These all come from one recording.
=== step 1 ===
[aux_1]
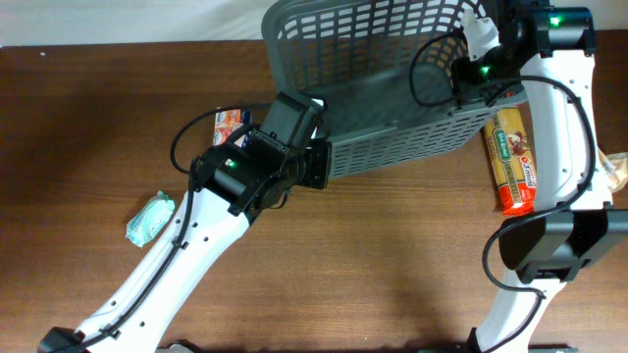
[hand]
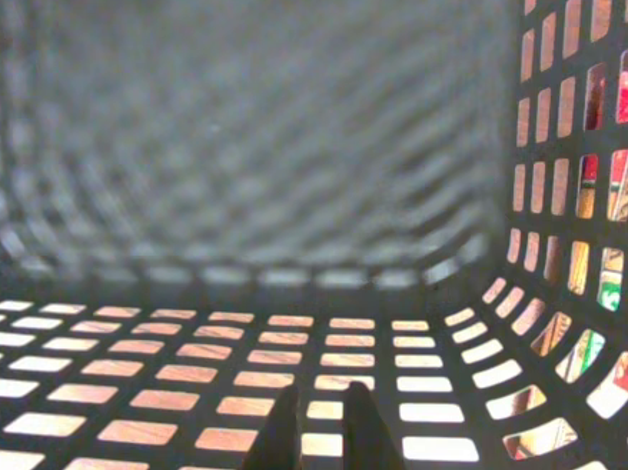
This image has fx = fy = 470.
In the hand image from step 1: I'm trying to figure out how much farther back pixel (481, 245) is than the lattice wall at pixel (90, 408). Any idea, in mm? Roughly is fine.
88
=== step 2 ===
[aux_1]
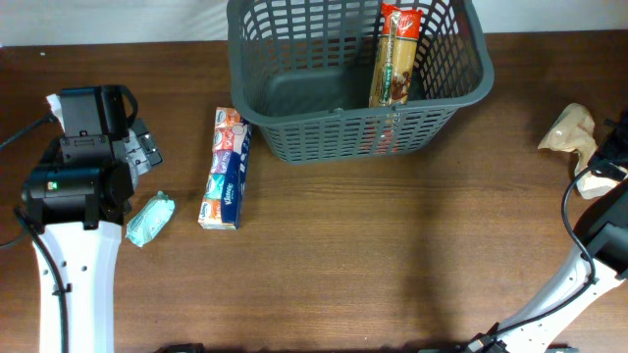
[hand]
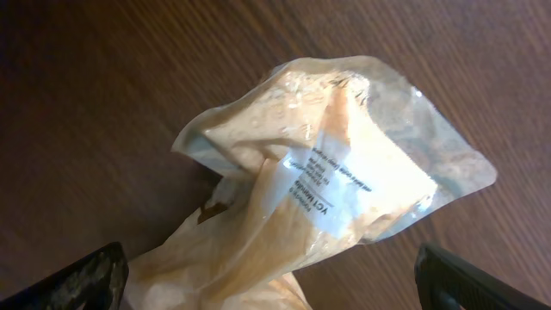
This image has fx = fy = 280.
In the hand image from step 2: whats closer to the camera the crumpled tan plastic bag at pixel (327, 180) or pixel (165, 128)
crumpled tan plastic bag at pixel (327, 180)
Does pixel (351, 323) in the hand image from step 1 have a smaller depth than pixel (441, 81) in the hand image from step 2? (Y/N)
N.
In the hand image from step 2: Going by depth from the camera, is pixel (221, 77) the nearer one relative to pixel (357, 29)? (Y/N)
N.
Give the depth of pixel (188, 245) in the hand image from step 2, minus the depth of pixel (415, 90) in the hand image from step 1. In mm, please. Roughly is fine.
-112
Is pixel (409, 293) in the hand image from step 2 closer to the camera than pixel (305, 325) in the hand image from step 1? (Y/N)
Y.
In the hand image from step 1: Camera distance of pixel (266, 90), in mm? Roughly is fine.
289
